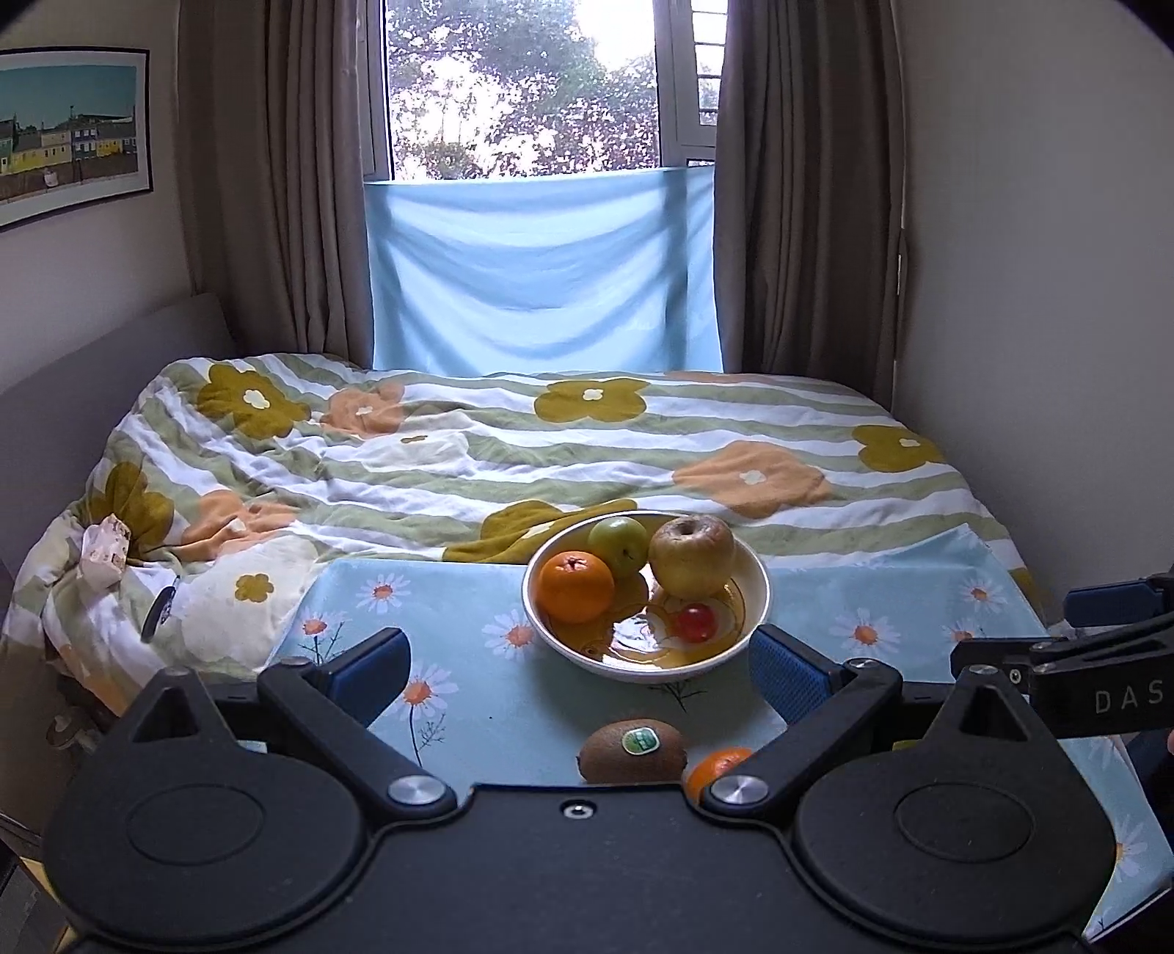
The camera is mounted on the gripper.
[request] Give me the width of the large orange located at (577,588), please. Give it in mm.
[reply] A grasp on the large orange located at (577,588) requires a jaw opening of about 60 millimeters.
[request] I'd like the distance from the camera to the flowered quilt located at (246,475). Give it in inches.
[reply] Looking through the camera, the flowered quilt located at (246,475) is about 41.4 inches away.
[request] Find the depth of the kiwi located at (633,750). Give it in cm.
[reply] The camera is separated from the kiwi located at (633,750) by 30.3 centimeters.
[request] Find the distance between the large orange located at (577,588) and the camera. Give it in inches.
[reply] In this image, the depth of the large orange located at (577,588) is roughly 16.4 inches.
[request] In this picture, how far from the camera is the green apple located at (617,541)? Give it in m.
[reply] The camera is separated from the green apple located at (617,541) by 0.461 meters.
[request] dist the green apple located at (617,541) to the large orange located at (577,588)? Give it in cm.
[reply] distance from the green apple located at (617,541) to the large orange located at (577,588) is roughly 6.5 centimeters
